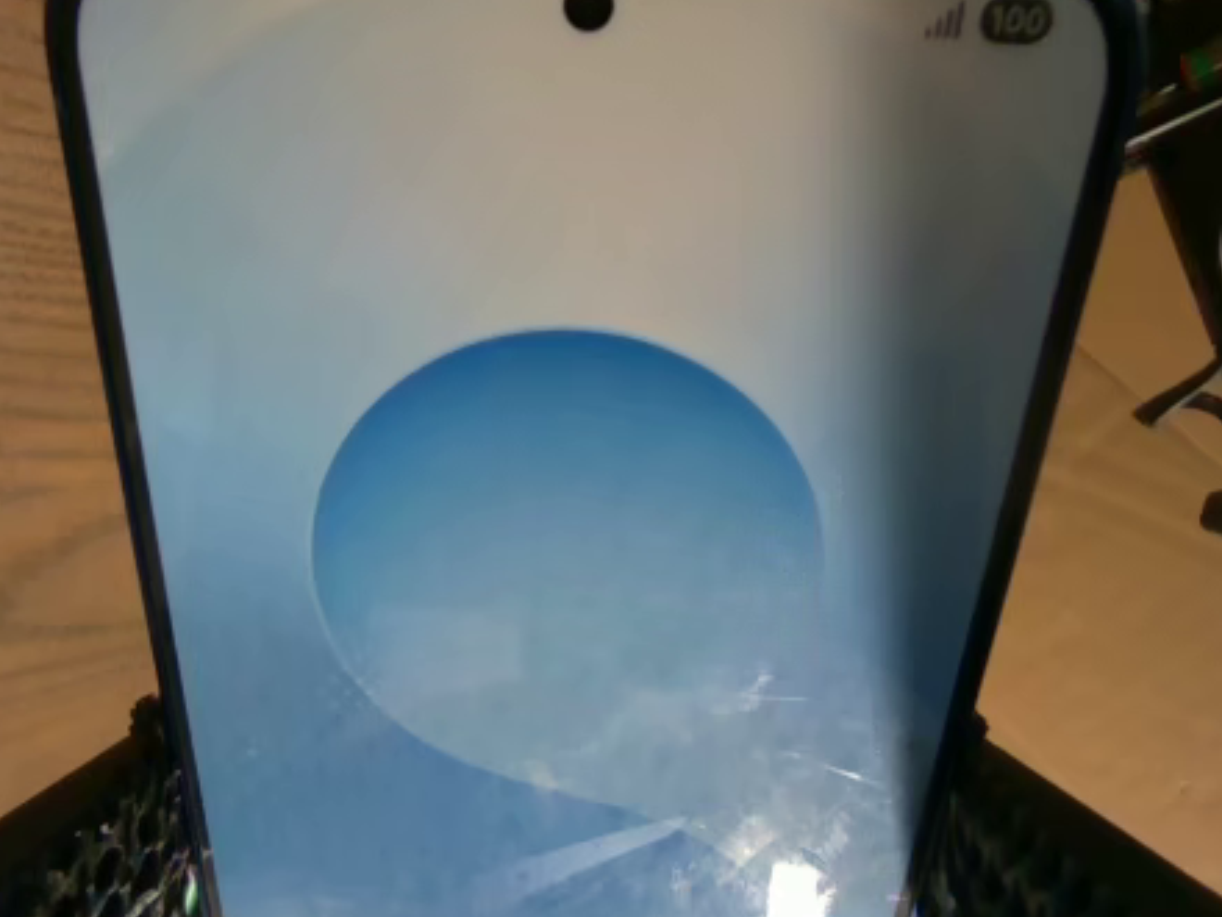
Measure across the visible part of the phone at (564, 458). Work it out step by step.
Physical span ~ 7.5 cm
Endpoints: (120, 458), (1040, 458)
Span in the image = 1040 - 120 = 920 px
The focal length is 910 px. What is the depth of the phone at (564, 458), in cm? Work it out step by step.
Distance from the camera = focal length * physical span / span in the image = 910 * 7.5 / 920 = 7.4 cm
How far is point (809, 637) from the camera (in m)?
0.079
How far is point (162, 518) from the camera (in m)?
0.077
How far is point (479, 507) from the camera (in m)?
0.076
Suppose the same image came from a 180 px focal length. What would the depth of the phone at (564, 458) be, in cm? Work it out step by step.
Distance from the camera = focal length * physical span / span in the image = 180 * 7.5 / 920 = 1.5 cm
